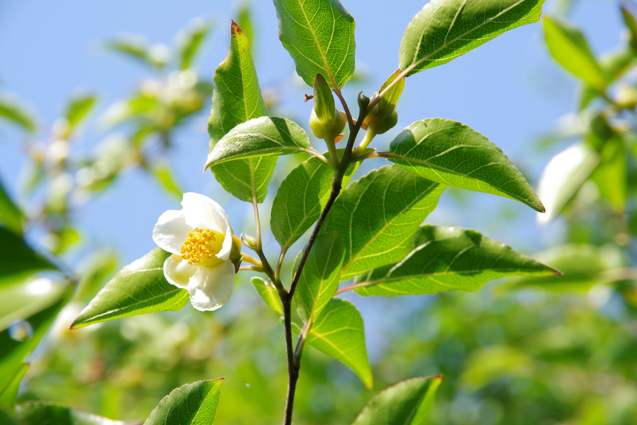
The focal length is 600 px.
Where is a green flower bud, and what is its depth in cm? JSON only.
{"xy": [325, 112], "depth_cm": 16.3}
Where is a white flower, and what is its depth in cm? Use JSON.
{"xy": [197, 250], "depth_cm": 17.5}
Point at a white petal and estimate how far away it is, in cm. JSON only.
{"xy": [208, 218], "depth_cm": 17.8}
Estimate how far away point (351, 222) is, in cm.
18.6
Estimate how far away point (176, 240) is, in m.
0.177
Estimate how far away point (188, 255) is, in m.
0.172
